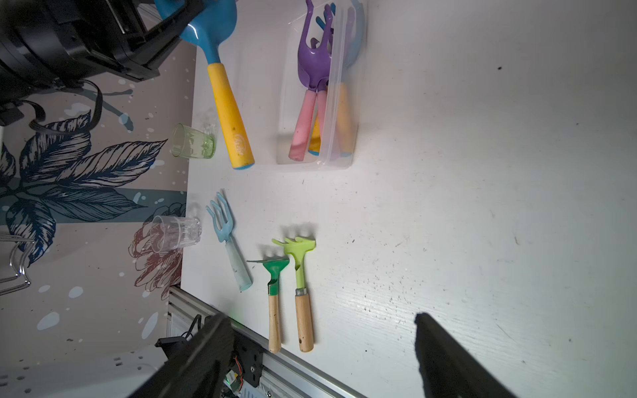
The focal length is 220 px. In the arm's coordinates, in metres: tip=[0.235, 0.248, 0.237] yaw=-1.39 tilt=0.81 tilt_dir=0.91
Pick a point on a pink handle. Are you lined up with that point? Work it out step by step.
Pink handle: pixel (304, 123)
Spot straight below the gripper: (423, 257)
Gap right in the picture ≈ -0.153 m
Gap up in the picture ≈ 0.184 m
Picture right, in the arm's axes = (cos(yaw), sin(yaw)) = (cos(-1.39), sin(-1.39)) = (0.180, -0.984)
Picture up, in the arm's axes = (-sin(yaw), cos(yaw)) = (0.984, 0.180)
Move = gap right · picture right + gap up · picture up = -0.153 · (0.180, -0.984) + 0.184 · (0.984, 0.180) = (0.154, 0.184) m
New position = tip + move = (0.235, 0.248) + (0.154, 0.184) = (0.389, 0.432) m
Length of the move = √(0.154² + 0.184²) = 0.240 m
Lined up (within 0.02 m)? 0.240 ≥ 0.02, so no
